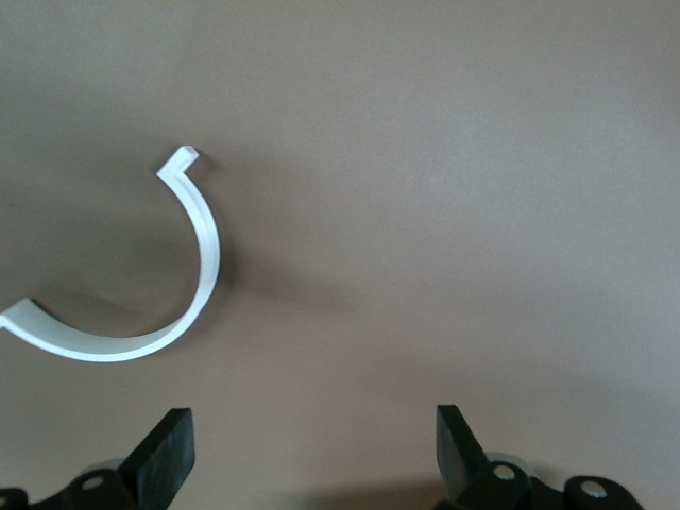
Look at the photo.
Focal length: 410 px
[INFO] the white curved strip at pixel <167, 336> depth (from camera): 303mm.
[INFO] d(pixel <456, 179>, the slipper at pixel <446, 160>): Not in this picture.
[INFO] pixel <278, 418> distance from lens: 348mm.
